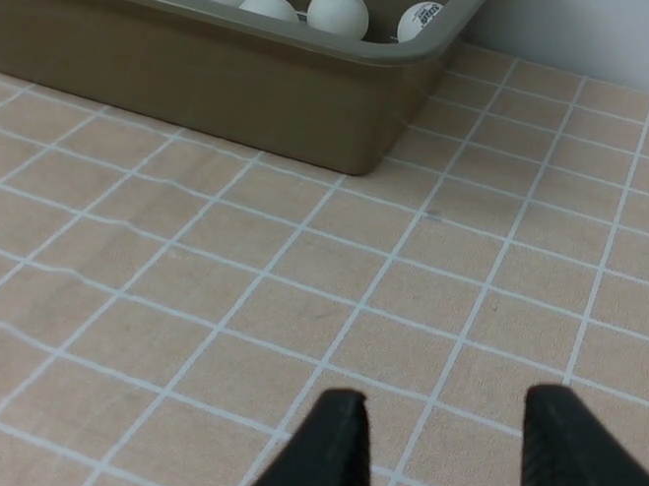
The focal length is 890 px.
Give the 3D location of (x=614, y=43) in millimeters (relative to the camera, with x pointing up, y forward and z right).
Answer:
(132, 571, 190)

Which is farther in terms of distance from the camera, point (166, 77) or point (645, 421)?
point (166, 77)

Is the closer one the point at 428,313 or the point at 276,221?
the point at 428,313

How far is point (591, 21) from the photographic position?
1.867 feet

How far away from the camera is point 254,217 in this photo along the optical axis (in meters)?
0.449

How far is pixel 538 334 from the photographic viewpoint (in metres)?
0.391

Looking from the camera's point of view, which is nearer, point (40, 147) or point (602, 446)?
point (602, 446)

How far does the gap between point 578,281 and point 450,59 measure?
0.212 meters

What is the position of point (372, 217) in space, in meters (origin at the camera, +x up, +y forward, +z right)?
(0.013, 0.453, 0.024)

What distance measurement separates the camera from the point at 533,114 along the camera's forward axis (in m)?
0.540

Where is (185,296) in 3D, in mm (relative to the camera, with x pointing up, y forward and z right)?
(-23, 402, -60)

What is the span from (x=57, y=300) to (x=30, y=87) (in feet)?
0.604

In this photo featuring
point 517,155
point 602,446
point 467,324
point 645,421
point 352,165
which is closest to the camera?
point 602,446

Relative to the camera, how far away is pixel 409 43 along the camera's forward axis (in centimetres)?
40.7

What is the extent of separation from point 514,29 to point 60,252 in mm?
341

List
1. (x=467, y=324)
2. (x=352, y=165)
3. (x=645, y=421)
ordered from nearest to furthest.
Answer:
(x=645, y=421) < (x=467, y=324) < (x=352, y=165)

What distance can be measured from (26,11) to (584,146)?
0.316 meters

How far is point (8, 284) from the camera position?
0.404 m

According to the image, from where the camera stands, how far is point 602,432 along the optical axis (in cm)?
9.8

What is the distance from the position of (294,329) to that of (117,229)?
0.348 ft

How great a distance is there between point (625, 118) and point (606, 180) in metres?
0.077

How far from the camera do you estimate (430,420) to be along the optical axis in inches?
13.83

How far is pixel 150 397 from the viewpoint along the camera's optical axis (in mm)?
358
